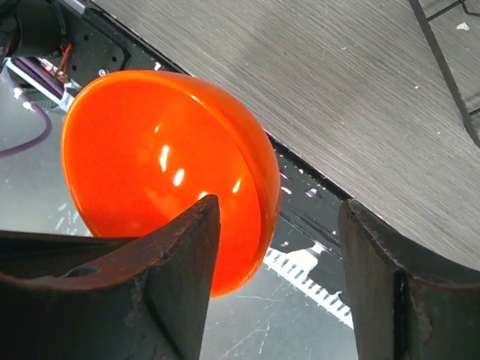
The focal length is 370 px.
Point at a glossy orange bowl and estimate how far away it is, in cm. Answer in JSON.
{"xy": [167, 144], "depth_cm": 19.1}
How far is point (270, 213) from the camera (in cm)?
14.5
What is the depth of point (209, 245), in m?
0.129
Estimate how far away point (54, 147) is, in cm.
47.2
